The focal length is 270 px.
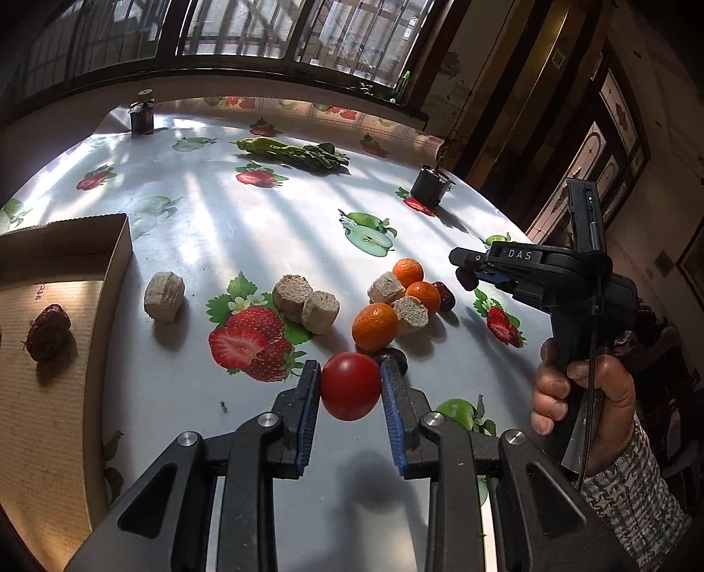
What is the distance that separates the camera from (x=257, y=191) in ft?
1.00

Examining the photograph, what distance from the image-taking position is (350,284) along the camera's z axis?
0.24 meters

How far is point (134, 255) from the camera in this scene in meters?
0.18

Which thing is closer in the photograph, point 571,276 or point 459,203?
point 571,276

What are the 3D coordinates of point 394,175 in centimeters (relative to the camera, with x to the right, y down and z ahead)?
(8.8, -25.0, 51.4)

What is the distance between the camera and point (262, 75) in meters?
0.84

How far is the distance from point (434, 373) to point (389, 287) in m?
0.08

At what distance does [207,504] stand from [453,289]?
0.978ft

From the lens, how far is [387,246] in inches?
12.27

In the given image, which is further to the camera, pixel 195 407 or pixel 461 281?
pixel 461 281

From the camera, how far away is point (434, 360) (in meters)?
0.22

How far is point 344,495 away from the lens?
124 millimetres

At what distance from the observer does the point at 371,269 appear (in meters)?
0.27

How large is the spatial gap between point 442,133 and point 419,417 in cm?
161.0

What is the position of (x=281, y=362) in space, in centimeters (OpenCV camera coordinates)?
(-4.6, 4.4, 17.2)

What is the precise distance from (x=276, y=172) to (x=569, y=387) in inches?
16.73

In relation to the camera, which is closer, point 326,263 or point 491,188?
point 326,263

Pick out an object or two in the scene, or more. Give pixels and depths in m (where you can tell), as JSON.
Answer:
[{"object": "dark cup", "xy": [430, 184], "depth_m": 0.426}, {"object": "small dark jar", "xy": [142, 115]}, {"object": "cardboard box", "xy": [57, 365]}, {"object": "dark fruit", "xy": [445, 296], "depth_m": 0.252}, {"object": "red tomato", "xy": [350, 386], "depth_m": 0.110}]
